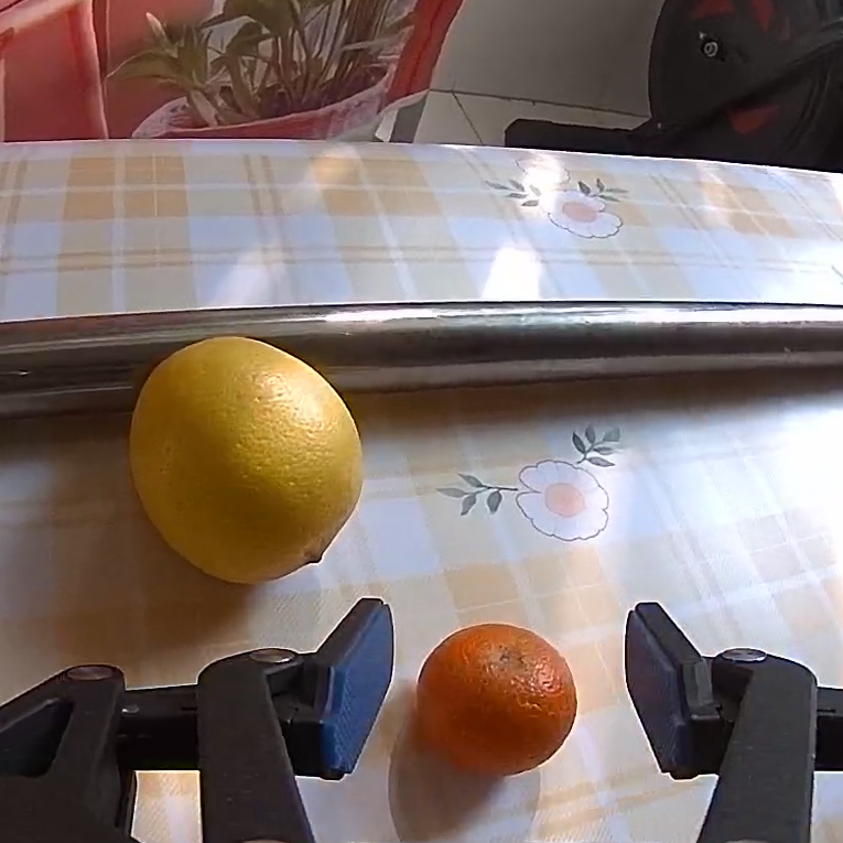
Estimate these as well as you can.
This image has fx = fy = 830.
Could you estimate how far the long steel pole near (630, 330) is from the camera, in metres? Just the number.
0.281
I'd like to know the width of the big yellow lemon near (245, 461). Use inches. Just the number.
2.3
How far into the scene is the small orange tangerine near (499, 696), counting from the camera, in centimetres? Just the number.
18.0
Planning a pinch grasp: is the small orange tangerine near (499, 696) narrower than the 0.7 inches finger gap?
No
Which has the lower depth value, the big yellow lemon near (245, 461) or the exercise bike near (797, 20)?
big yellow lemon
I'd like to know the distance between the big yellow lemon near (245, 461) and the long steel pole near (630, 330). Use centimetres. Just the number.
15.2
